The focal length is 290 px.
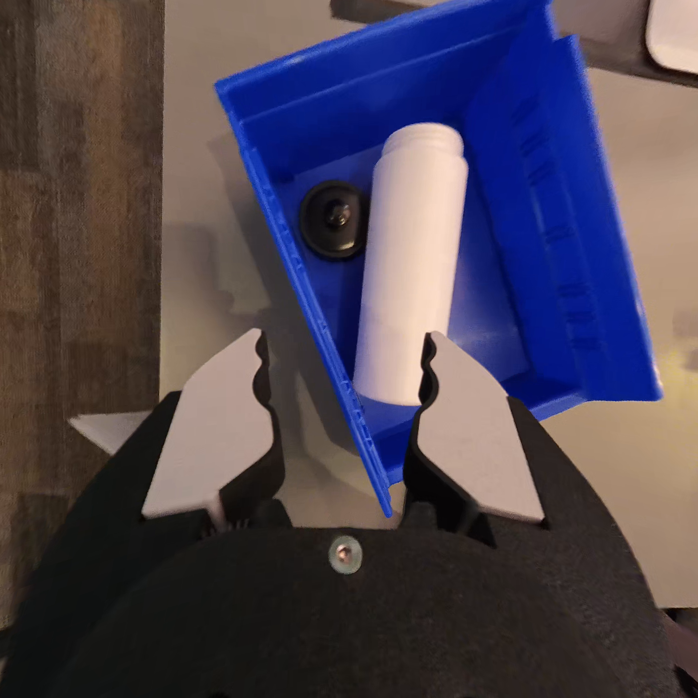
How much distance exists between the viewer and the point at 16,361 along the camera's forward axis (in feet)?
2.983

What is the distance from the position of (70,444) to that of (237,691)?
4.276 feet

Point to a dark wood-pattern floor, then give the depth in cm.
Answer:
[75,188], 87.9 cm

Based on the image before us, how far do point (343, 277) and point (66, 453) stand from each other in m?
1.208

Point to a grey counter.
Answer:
[211, 94]

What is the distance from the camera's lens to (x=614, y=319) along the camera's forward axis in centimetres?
21.5

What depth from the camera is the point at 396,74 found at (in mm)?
195

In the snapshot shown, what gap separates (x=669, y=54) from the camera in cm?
28.3

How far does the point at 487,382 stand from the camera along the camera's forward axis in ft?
0.313

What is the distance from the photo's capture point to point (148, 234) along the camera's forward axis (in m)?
0.912

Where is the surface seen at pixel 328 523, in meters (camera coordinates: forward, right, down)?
(0.300, -0.021, 0.179)

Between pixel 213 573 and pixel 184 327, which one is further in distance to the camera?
pixel 184 327

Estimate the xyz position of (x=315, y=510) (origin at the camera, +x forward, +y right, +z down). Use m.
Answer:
(0.297, -0.034, 0.164)

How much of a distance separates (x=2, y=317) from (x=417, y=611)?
136.9cm

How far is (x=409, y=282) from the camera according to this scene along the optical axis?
0.211 metres

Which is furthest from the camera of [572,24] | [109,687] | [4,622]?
[4,622]

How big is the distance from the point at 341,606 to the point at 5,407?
1.397m

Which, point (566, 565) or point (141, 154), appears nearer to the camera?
point (566, 565)

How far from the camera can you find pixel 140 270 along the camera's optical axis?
92.0 centimetres
